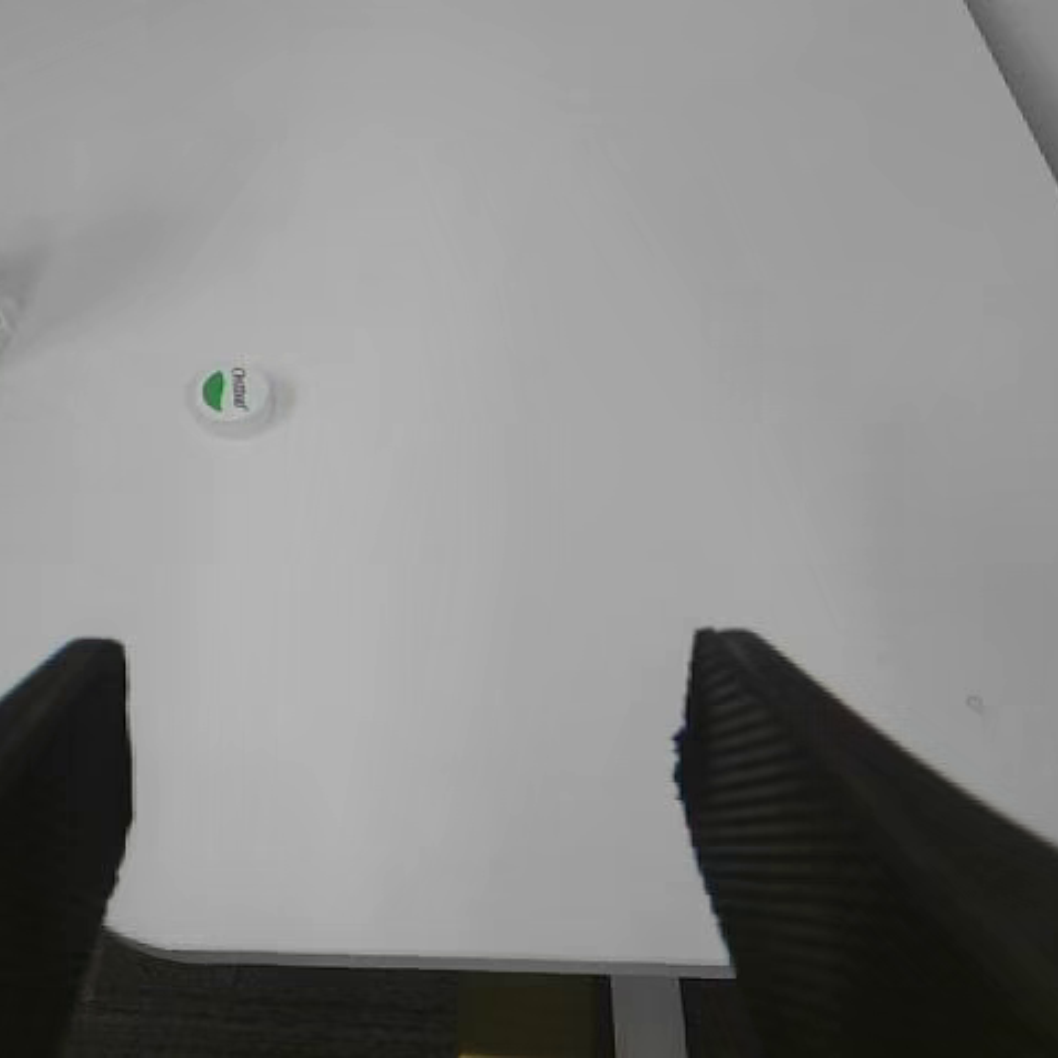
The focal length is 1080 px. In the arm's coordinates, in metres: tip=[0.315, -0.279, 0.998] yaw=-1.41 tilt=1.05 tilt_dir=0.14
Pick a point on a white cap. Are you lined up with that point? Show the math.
White cap: pixel (230, 397)
Going straight down, the gripper lands at: (374, 1053)
Offset right in the picture ≈ -0.060 m
Offset up in the picture ≈ 0.233 m
Picture right, in the arm's axes = (cos(yaw), sin(yaw)) = (cos(-1.41), sin(-1.41)) = (0.160, -0.987)
Picture up, in the arm's axes = (-sin(yaw), cos(yaw)) = (0.987, 0.160)
Move = offset right × picture right + offset up × picture up = -0.060 × (0.160, -0.987) + 0.233 × (0.987, 0.160) = (0.220, 0.097) m
New position = tip + move = (0.315, -0.279) + (0.220, 0.097) = (0.535, -0.182) m
Length of the move = √(0.220² + 0.097²) = 0.240 m
Lined up (within 0.02 m)? 0.240 ≥ 0.02, so no
